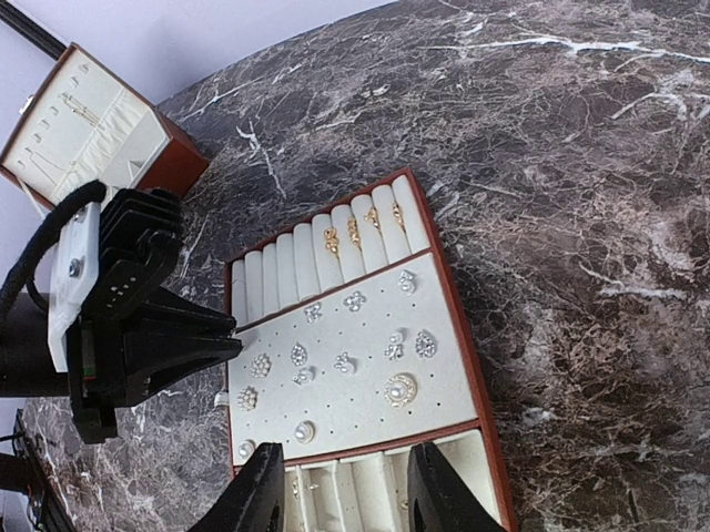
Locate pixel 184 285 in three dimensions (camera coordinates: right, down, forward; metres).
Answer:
(-0.154, 0.018, 0.344)

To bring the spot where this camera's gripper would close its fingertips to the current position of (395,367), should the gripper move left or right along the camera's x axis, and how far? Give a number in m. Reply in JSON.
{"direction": "right", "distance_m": 0.024}

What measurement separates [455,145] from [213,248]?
230 mm

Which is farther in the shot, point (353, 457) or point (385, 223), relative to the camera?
point (385, 223)

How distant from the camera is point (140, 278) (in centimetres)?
11.8

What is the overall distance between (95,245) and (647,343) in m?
0.234

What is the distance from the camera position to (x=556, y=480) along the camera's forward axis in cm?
13.7

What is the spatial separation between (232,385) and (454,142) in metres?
0.219

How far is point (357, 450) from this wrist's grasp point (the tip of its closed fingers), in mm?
86

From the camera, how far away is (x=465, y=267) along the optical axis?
206mm

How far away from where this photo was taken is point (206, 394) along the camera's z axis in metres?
0.272

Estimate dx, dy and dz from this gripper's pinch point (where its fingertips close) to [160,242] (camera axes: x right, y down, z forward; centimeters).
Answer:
(-6.1, -6.0, 2.2)

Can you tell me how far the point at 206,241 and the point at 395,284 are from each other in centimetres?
22.4

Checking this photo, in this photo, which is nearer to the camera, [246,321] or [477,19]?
[246,321]

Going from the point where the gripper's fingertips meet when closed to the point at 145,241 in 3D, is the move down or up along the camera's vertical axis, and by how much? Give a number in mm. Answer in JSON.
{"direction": "up", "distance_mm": 60}

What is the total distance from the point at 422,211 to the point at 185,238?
0.878 ft

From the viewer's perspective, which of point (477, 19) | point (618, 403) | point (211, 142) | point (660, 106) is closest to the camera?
point (618, 403)

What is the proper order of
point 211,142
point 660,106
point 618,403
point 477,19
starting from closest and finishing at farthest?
point 618,403 < point 660,106 < point 477,19 < point 211,142

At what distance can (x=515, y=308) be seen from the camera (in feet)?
0.599

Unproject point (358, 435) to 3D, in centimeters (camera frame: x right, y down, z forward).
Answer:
(0.7, 8.2, 17.4)

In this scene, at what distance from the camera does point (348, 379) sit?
190 millimetres

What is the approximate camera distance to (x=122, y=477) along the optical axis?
0.953 feet

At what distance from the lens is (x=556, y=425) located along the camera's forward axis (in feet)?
0.488

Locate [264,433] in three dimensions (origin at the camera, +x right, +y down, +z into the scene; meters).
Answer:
(-0.046, 0.096, 0.202)

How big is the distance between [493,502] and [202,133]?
0.509 metres

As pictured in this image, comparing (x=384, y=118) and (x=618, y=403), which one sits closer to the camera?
(x=618, y=403)

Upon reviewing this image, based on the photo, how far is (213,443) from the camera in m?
0.249
